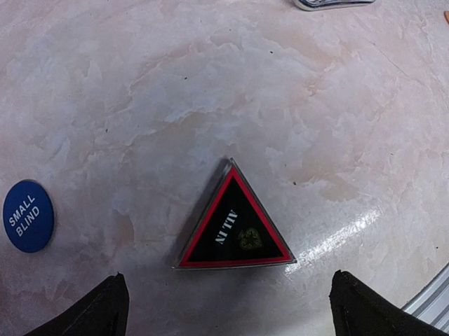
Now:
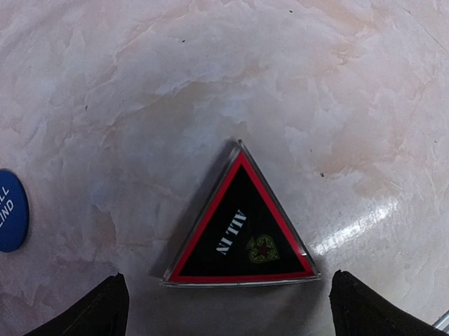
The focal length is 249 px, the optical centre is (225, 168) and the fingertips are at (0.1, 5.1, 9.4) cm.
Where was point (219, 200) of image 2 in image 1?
[216, 203]
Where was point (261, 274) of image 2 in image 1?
[249, 259]
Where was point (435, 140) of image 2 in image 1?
[391, 153]
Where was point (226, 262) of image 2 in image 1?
[223, 249]
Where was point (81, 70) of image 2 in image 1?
[100, 98]
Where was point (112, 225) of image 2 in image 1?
[131, 225]
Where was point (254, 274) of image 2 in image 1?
[244, 259]
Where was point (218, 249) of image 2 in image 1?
[217, 240]
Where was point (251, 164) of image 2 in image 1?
[240, 176]
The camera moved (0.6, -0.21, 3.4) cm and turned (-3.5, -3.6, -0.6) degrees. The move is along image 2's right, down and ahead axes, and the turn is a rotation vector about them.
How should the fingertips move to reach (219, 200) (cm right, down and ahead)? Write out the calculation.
In image 1: (216, 203)
Lens distortion: too large to triangulate
Estimated depth ≈ 9.8 cm
Right of the camera = (x − centre x) × depth / focal length = (219 − 225) × 9.8 / 249 = -0.2 cm
Down from the camera = (y − centre y) × depth / focal length = (200 − 168) × 9.8 / 249 = 1.3 cm
Offset = (right, down, depth) − fingertips = (-0.2, 1.3, 9.8) − (0.1, 5.1, 9.4) = (-0.3, -3.8, 0.4) cm
Is that point where the fingertips would close? no
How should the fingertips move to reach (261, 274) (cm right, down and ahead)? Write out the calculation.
In image 1: (249, 259)
Lens distortion: small
With the camera's turn undone = (249, 259) rotated by (3.5, 3.6, 0.6) degrees = (263, 243)
Disparity in y = 243 − 274 = -31 px
Pixels from centre = 243 − 168 = 75 px
Depth = (focal length × move down − pixels from centre × move ahead) / disparity = (249 × (-0.21) − 75 × 3.4) / (-31) = (-52.29 − 255) / (-31) = -307.29 / (-31) = 9.9 cm
Right of the camera ≈ 1.5 cm
Down from the camera ≈ 4.6 cm
Offset = (right, down, depth) − fingertips = (1.5, 4.6, 9.9) − (0.1, 5.1, 9.4) = (1.4, -0.5, 0.5) cm
Is that point where the fingertips would close? maybe
